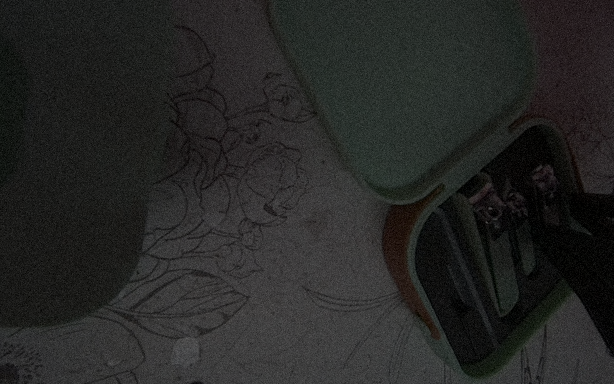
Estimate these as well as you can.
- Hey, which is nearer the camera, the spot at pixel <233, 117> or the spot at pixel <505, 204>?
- The spot at pixel <233, 117> is nearer the lens.
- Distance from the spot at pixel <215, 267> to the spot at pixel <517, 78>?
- They're about 170mm apart.
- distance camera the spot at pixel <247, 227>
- Roughly 159mm from the viewpoint.
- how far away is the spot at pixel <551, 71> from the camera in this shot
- It's roughly 206mm from the lens.
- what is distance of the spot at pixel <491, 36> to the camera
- It's roughly 186mm from the lens.
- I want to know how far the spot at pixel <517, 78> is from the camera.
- Estimated at 194mm.
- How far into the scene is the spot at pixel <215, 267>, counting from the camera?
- Close to 157mm.
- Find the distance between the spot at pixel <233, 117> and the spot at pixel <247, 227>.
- It comes to 41mm.
